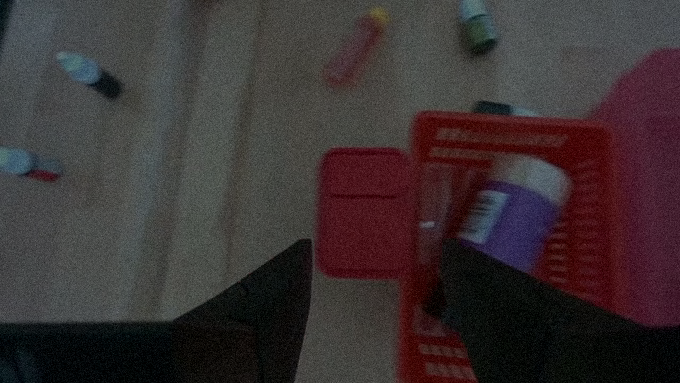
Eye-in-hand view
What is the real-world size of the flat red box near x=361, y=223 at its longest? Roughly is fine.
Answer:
6 cm
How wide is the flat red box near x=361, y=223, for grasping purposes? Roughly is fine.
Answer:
5 cm
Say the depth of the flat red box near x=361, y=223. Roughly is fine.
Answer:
17 cm
